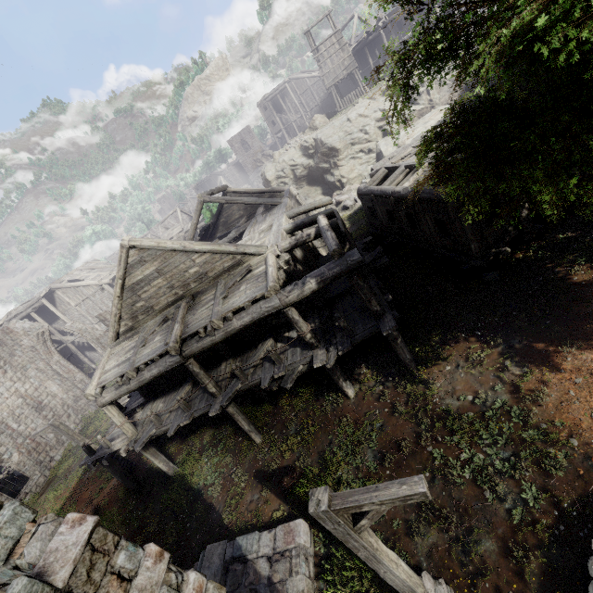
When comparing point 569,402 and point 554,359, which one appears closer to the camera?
point 569,402

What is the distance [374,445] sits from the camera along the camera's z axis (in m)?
9.23

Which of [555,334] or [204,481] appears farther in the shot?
[204,481]

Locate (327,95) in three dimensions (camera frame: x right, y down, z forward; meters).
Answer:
(5.21, -33.70, 49.81)

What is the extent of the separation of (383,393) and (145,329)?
9866 millimetres

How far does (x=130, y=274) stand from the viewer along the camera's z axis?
11.8m

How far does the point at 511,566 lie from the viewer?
579 centimetres

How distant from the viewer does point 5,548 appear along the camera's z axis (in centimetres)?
348

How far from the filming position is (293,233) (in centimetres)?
1395

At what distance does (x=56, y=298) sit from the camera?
33812 mm

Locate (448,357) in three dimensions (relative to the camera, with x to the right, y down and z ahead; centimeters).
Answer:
(502, 200, 976)

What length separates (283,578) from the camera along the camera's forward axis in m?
7.34

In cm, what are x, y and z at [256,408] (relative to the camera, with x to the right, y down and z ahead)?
(-189, 525, 1394)

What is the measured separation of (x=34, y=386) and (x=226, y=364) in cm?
2161

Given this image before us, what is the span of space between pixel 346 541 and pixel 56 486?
24.5 metres

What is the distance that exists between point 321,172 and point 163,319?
24050 millimetres

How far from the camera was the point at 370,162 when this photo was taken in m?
27.9

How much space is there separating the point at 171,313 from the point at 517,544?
12168mm

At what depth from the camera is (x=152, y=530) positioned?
1174 centimetres

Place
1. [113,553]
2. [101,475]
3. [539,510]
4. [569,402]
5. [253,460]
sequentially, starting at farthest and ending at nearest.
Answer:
1. [101,475]
2. [253,460]
3. [569,402]
4. [539,510]
5. [113,553]

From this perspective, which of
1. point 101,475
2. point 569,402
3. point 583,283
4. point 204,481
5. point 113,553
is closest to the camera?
point 113,553

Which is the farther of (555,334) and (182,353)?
(182,353)

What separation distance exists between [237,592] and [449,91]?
36239mm
